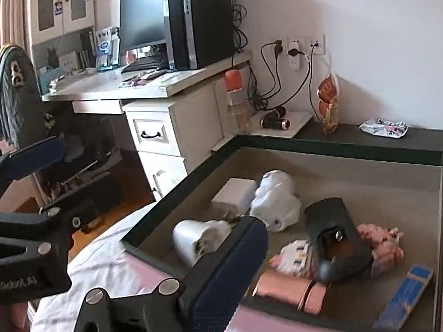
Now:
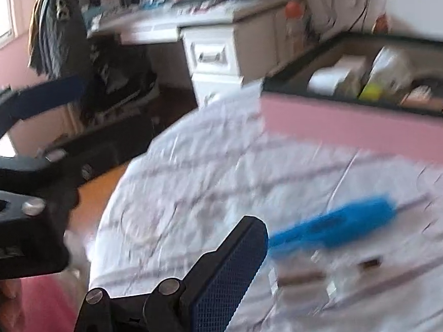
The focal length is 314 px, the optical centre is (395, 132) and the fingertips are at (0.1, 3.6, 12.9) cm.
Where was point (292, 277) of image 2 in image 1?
out of view
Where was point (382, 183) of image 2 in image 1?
out of view
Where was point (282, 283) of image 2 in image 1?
out of view
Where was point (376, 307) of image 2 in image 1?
out of view
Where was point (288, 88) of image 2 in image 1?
[145, 247]
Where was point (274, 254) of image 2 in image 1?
out of view
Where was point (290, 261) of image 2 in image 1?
out of view
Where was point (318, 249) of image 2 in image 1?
out of view
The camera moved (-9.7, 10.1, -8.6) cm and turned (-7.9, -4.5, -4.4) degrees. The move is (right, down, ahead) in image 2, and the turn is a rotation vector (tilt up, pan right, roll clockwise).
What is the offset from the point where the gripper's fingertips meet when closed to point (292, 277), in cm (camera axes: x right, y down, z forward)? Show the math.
In image 1: out of view, so can't triangulate
Depth ~ 17.1 cm
Right of the camera ~ -6.4 cm
Down from the camera ~ 8.9 cm
Offset = (right, down, depth) - fingertips = (-6.4, 8.9, 17.1) - (0.1, 3.6, 12.9) = (-6.5, 5.3, 4.2) cm
Would closing now pinch that exact spot? no
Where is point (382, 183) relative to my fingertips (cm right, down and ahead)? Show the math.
In image 1: out of view, so can't triangulate
Depth ~ 26.8 cm
Right of the camera = (x - centre x) * depth / focal length = (382 - 395) * 26.8 / 314 = -1.1 cm
Down from the camera = (y - centre y) * depth / focal length = (183 - 132) * 26.8 / 314 = 4.4 cm
Offset = (right, down, depth) - fingertips = (-1.1, 4.4, 26.8) - (0.1, 3.6, 12.9) = (-1.2, 0.8, 13.9) cm
Would closing now pinch that exact spot? no
